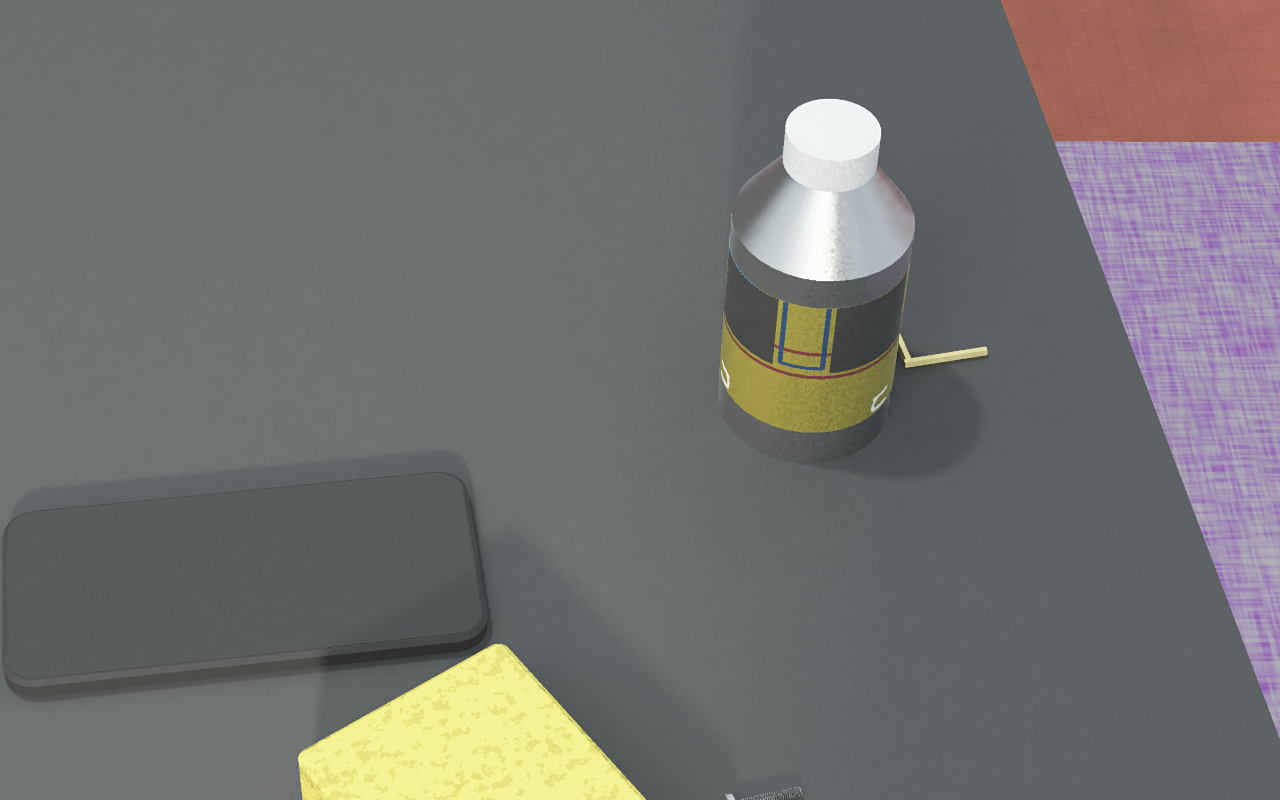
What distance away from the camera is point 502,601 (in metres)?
0.848

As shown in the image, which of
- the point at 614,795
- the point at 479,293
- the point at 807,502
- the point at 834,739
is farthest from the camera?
the point at 479,293

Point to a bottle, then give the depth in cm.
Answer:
(815, 290), 83.7 cm

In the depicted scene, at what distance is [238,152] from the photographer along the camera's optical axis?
996mm

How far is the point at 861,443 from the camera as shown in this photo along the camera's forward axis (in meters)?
0.898

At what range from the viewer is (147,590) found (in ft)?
2.742

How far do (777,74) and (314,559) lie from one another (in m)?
0.307

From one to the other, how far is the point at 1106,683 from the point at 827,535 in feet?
0.341

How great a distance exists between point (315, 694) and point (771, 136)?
0.312 meters

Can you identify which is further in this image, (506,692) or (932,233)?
(932,233)

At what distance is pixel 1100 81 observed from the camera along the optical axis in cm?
203.8

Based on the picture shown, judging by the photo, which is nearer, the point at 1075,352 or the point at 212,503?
the point at 212,503

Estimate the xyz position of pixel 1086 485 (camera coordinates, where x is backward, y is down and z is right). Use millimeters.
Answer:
(-892, 29, 151)

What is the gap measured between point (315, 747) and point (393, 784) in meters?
0.026

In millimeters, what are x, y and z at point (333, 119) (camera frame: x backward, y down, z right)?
(-1011, -107, -117)

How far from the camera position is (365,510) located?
0.862m

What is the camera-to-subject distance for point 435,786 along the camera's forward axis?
0.751 meters

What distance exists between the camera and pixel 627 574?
0.858 m
